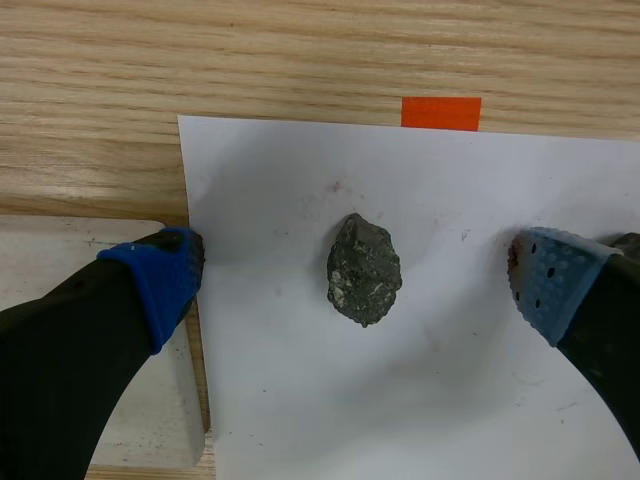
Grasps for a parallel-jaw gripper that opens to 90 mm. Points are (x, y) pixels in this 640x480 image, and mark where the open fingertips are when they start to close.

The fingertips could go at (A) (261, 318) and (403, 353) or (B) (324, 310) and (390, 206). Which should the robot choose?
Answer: B

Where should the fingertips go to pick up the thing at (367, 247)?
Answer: [[291, 240], [424, 284]]

